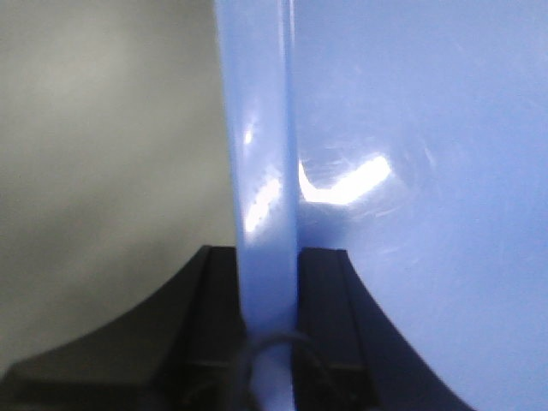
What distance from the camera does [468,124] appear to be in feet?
0.481

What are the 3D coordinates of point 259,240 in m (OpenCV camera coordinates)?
(-0.001, 0.011, 0.084)

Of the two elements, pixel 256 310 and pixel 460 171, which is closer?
pixel 256 310

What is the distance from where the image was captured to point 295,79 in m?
0.141

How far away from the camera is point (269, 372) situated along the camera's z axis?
97 millimetres

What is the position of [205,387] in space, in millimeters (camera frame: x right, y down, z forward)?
(-10, 35, 75)

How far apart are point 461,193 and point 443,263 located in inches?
1.06

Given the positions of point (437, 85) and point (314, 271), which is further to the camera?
point (437, 85)

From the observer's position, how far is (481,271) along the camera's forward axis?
158 mm

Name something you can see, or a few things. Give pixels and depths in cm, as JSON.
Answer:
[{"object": "blue tray", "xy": [428, 171], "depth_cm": 15.0}]

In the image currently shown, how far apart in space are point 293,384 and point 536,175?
0.389ft

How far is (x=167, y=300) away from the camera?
0.279 ft

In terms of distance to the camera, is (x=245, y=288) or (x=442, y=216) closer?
(x=245, y=288)

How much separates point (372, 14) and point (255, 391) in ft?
0.383

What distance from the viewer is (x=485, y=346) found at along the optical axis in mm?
164

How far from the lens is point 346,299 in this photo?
0.290ft

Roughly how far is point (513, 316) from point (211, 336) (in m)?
0.135

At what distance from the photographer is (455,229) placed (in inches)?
6.10
